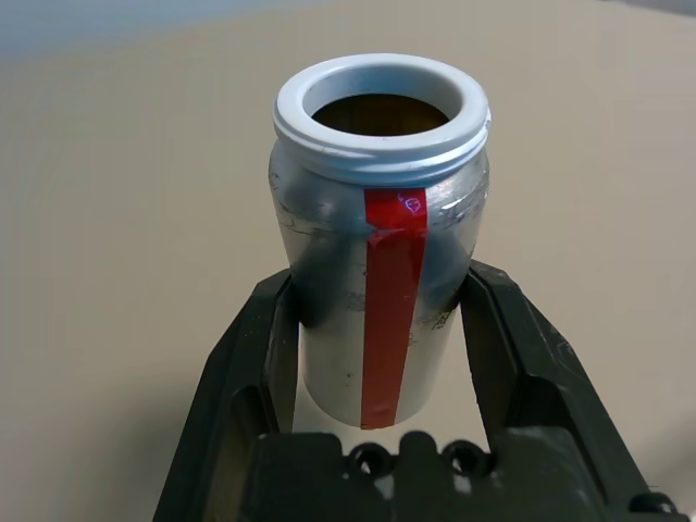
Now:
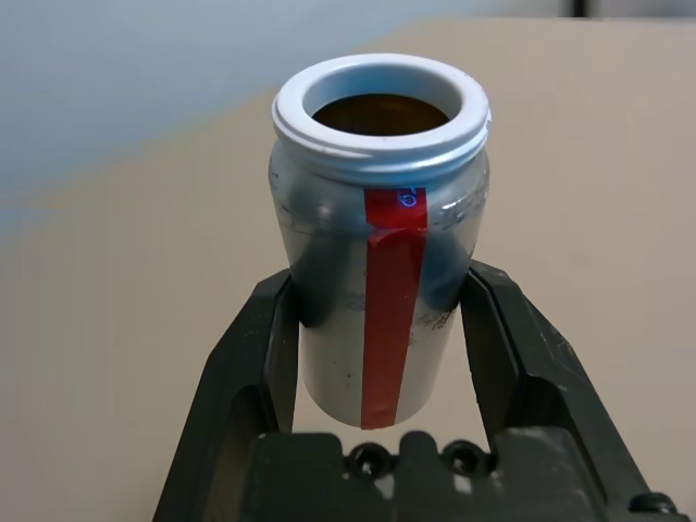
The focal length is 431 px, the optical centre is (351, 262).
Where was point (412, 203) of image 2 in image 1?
moved
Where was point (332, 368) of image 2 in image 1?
on the gripper
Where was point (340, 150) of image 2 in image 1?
moved
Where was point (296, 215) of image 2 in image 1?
on the gripper
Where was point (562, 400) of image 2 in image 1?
on the gripper
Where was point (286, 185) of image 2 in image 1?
on the gripper
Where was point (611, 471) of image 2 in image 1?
on the gripper
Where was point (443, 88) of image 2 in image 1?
on the gripper
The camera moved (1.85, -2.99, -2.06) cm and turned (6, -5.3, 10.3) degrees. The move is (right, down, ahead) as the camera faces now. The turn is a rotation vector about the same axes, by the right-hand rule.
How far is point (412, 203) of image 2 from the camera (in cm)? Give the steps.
Match in image 1: it moved, so can't triangulate
Depth by eye ≈ 7.9 cm
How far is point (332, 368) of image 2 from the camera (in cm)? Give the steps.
Match in image 1: it moves with the camera, so can't triangulate
Depth by eye ≈ 11.8 cm
